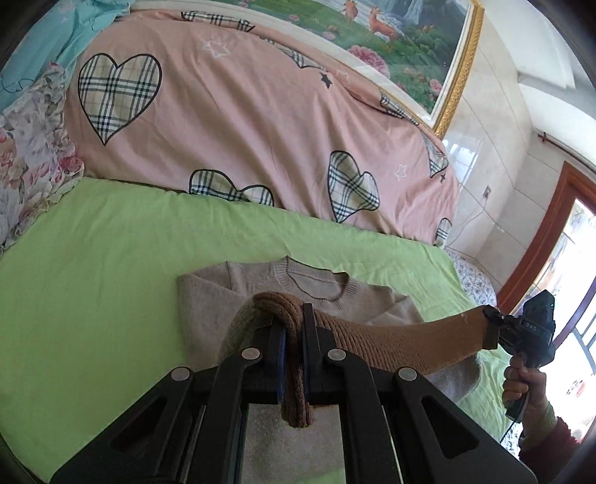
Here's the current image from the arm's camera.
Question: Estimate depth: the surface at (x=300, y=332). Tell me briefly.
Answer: Its depth is about 10.1 cm.

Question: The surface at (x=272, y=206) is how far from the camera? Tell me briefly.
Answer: The depth is 52.1 cm.

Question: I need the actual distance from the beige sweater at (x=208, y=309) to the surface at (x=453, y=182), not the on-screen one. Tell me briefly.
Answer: Just about 96.4 cm.

